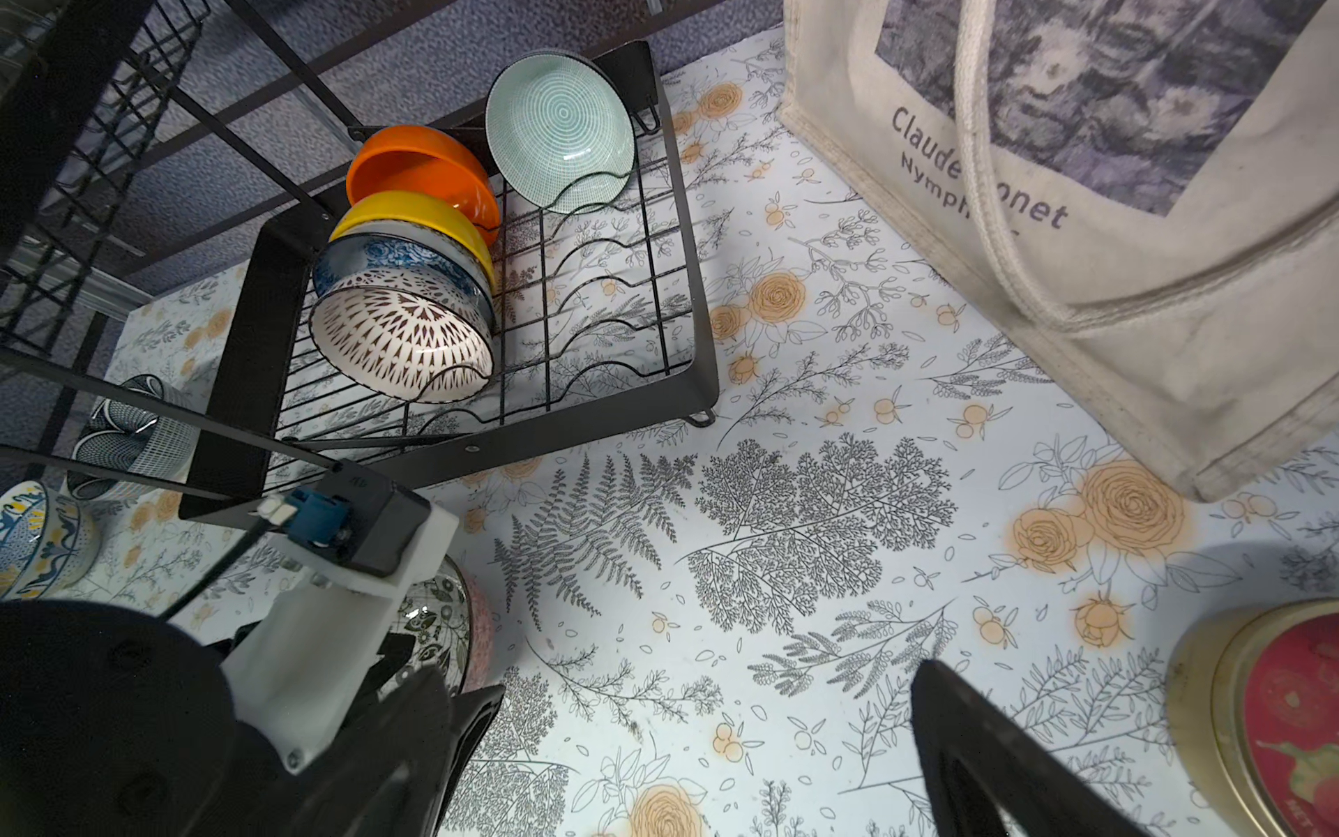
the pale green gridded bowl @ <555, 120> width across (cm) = 10.9
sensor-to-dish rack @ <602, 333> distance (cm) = 36.6
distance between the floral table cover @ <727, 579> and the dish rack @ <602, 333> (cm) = 19.7
